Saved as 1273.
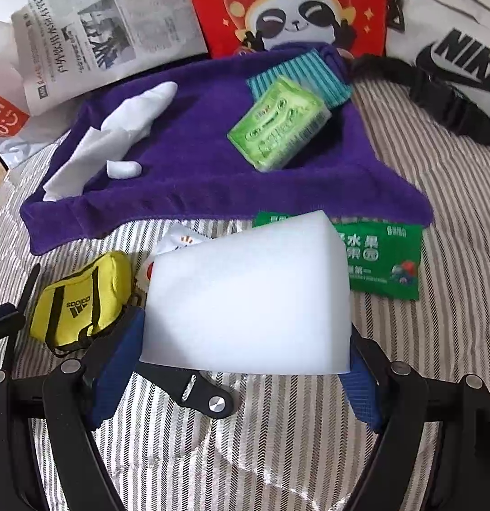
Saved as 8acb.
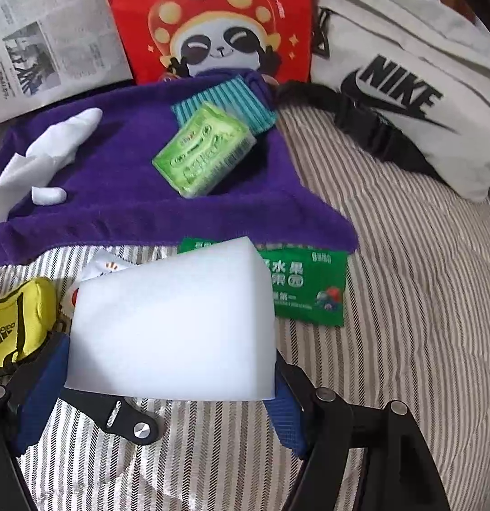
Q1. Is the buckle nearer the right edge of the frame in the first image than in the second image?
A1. yes

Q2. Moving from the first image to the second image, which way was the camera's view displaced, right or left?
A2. right

